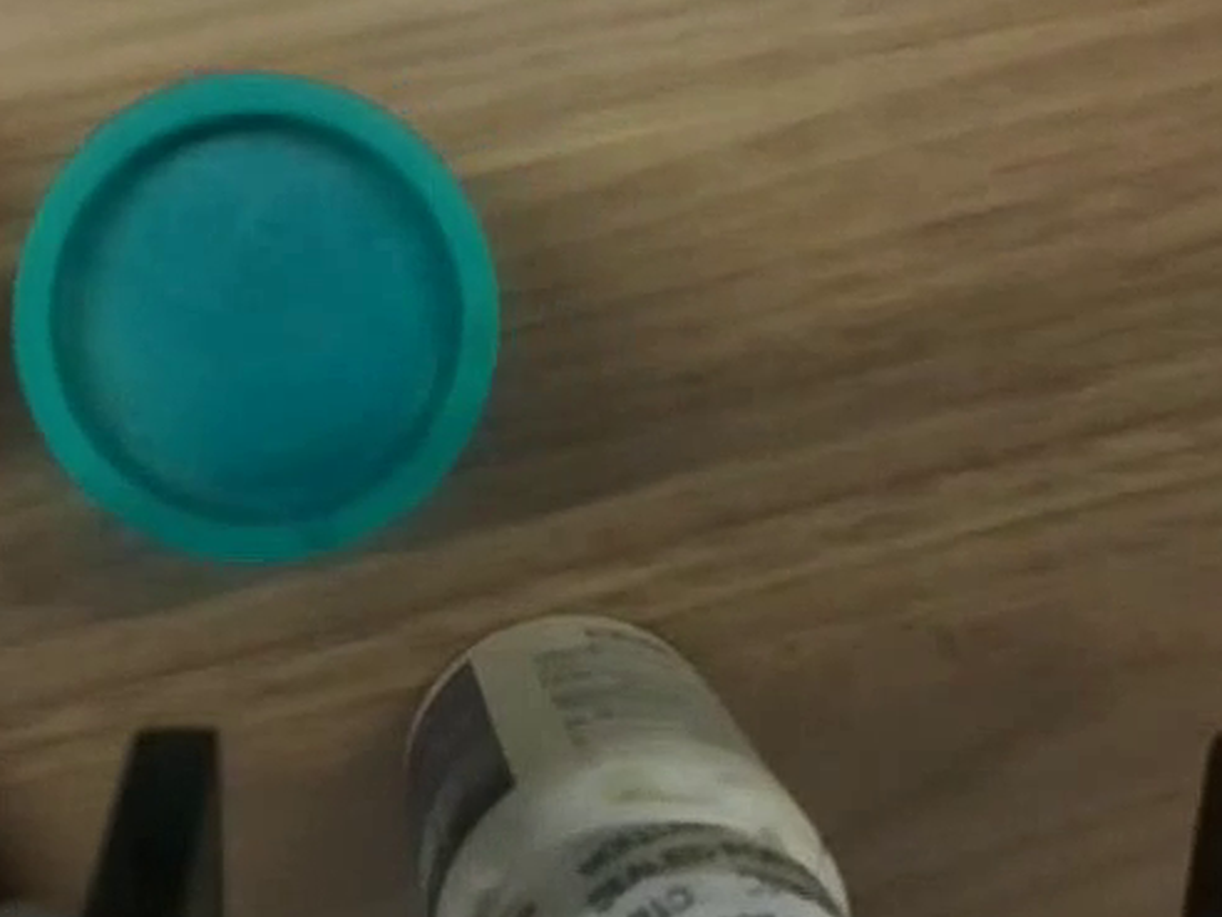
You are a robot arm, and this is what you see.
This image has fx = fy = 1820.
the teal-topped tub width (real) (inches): 2
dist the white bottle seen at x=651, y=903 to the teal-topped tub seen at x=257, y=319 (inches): 3
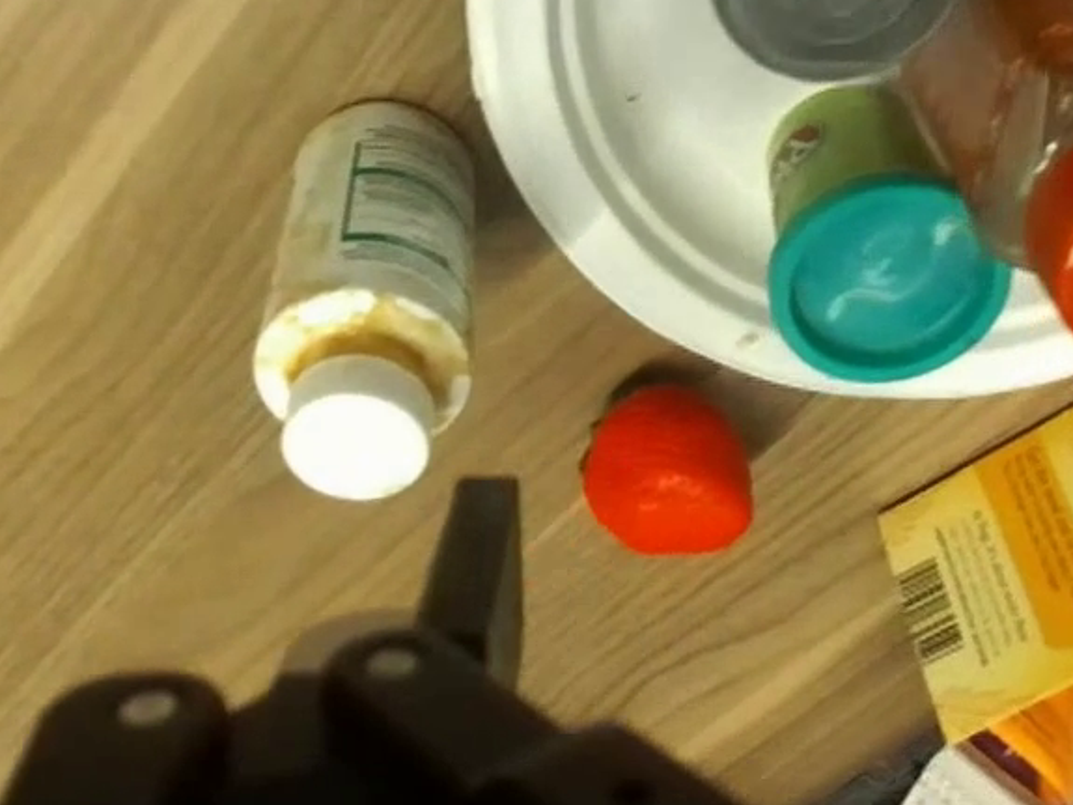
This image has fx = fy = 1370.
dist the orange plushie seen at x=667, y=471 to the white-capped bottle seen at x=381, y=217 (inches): 4
